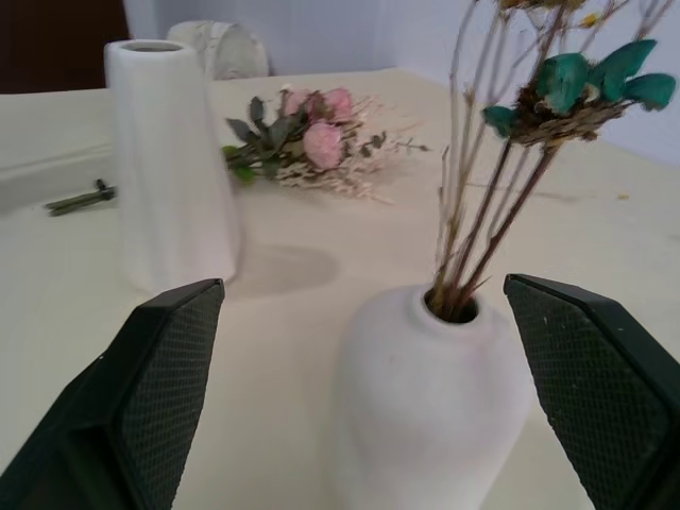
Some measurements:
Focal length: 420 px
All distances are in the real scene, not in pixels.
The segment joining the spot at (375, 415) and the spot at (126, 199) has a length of 19.0 centimeters.
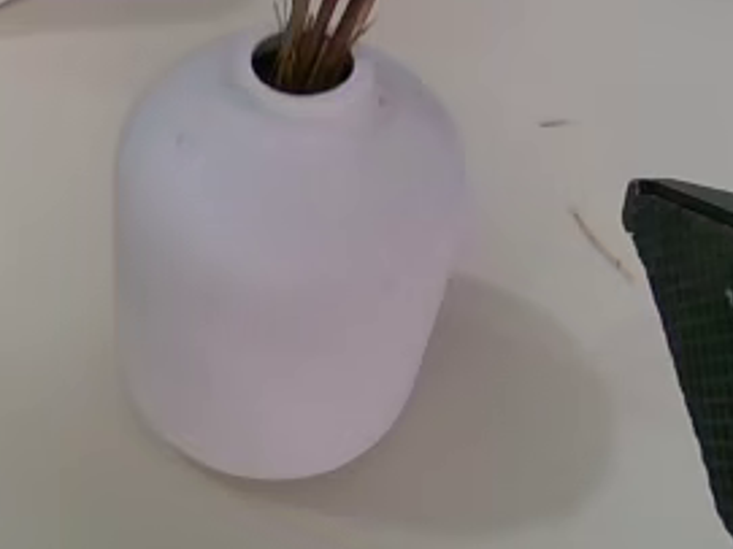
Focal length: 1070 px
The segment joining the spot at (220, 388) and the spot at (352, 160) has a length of 5.7 centimeters.
